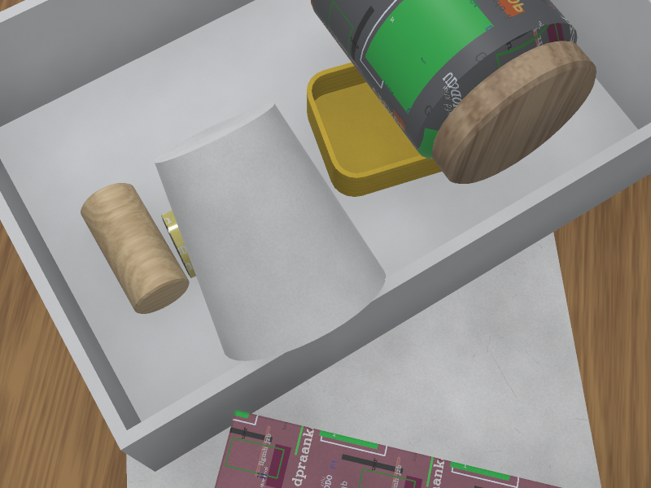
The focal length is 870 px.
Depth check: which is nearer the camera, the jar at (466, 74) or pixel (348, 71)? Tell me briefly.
The jar at (466, 74) is the nearer one.

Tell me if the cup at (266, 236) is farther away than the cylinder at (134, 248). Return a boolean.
False

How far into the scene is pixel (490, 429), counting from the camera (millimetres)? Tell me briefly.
403 millimetres, roughly.

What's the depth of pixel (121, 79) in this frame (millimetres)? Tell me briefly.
462 millimetres.

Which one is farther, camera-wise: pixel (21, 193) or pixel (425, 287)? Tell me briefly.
The farther one is pixel (21, 193).

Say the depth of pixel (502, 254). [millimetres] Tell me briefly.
It's roughly 413 millimetres from the lens.

